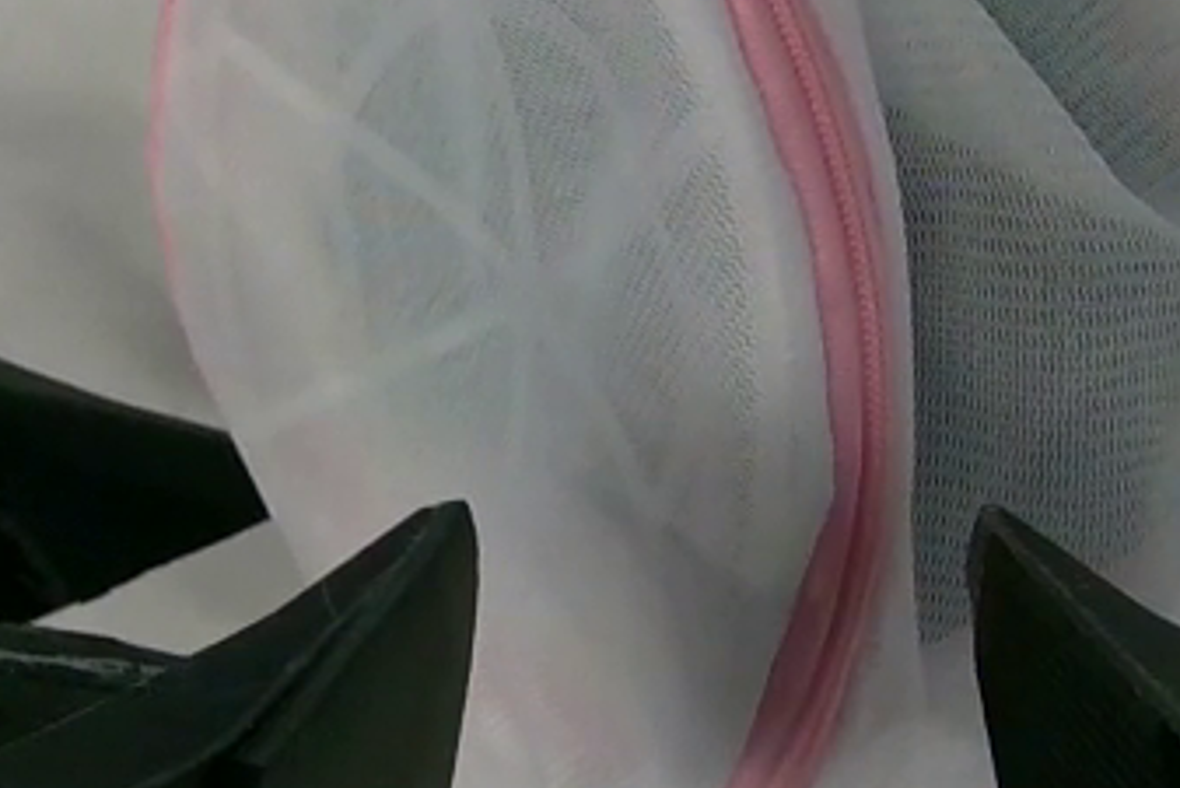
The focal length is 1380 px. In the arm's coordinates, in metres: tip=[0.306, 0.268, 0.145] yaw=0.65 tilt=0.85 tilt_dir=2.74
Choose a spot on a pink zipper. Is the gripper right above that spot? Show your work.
Pink zipper: at (845, 309)
Where the gripper would land: (717, 493)
Offset right in the image: about 0.017 m
Offset up in the image: about 0.022 m
Image right, in the arm's axes = (cos(yaw), sin(yaw)) = (cos(0.65), sin(0.65)) = (0.796, 0.605)
Image up, in the arm's axes = (-sin(yaw), cos(yaw)) = (-0.605, 0.796)
Move = offset right * image right + offset up * image up = 0.017 * (0.796, 0.605) + 0.022 * (-0.605, 0.796) = (0.000, 0.028) m
Goal = tip + move = (0.306, 0.268) + (0.000, 0.028) = (0.306, 0.296) m
Distance to move = sqrt(0.000^2 + 0.028^2) = 0.028 m
Lined up (within 0.02 m)? 0.028 >= 0.02, so no
